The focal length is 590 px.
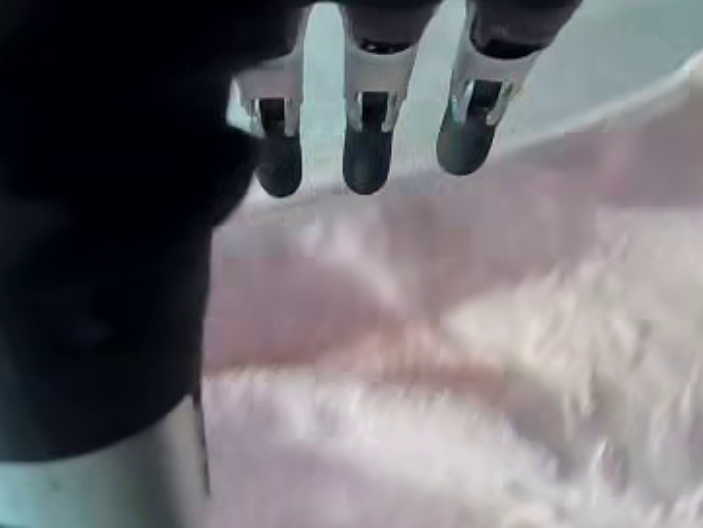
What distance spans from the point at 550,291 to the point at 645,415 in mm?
68

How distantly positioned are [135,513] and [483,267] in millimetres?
204

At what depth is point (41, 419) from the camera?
0.186 feet

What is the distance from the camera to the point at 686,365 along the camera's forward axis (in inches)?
10.66

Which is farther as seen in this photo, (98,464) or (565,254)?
(565,254)

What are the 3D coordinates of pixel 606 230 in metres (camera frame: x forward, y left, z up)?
(0.263, -0.108, 0.013)

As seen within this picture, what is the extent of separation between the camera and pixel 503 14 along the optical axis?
10.4 cm

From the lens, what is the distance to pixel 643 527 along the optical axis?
0.885 feet

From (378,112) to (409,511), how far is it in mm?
186

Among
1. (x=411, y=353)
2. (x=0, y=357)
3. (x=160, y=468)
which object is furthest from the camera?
(x=411, y=353)

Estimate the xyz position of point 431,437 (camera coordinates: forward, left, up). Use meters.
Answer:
(0.249, -0.034, -0.074)

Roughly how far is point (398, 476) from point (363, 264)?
95mm

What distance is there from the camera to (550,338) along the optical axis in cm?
26.6

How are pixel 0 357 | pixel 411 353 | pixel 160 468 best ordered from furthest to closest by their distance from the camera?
pixel 411 353 > pixel 160 468 > pixel 0 357

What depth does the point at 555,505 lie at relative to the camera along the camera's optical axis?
267mm

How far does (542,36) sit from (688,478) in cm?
23.1

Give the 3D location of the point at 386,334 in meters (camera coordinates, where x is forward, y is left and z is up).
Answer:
(0.253, -0.015, -0.030)

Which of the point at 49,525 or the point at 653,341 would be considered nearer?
the point at 49,525

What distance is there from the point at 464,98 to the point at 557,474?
18.7 cm

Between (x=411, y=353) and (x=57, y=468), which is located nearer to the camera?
(x=57, y=468)

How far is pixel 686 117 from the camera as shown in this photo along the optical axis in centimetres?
24.5

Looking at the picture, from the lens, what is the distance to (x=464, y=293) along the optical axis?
258mm

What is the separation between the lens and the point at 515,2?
9.2 cm
